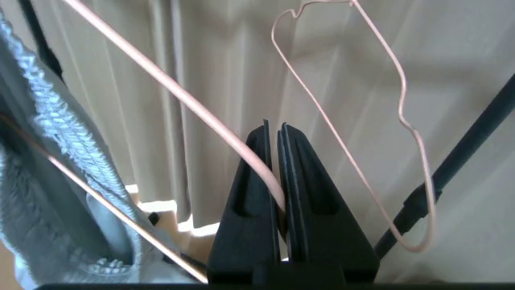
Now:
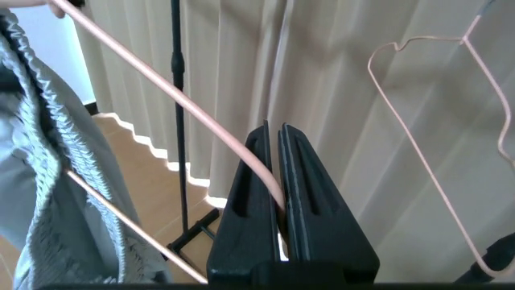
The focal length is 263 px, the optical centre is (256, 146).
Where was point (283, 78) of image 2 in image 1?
[188, 60]
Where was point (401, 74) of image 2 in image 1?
[306, 41]
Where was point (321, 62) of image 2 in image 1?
[224, 37]
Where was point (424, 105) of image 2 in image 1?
[332, 71]
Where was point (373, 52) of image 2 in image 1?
[275, 21]
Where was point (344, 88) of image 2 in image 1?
[253, 62]
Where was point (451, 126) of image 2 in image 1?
[358, 88]
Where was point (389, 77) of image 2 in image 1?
[297, 45]
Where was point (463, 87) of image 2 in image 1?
[363, 48]
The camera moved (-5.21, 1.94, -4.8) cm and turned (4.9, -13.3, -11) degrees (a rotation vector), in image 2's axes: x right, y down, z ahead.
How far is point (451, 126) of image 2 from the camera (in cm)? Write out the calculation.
Match in image 1: (358, 88)
Lens distortion: small
Without the rotation = (358, 88) rotated by (-4.9, 13.3, 11) degrees = (443, 134)
Shift in x = 443 − 451 = -8 px, too small to triangulate
Estimated depth ≈ 54.1 cm
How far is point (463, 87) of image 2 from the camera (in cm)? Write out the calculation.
Match in image 1: (363, 48)
Lens distortion: small
Without the rotation = (363, 48) rotated by (-4.9, 13.3, 11) degrees = (456, 92)
Shift in x = 456 − 463 = -7 px, too small to triangulate
Estimated depth ≈ 49.7 cm
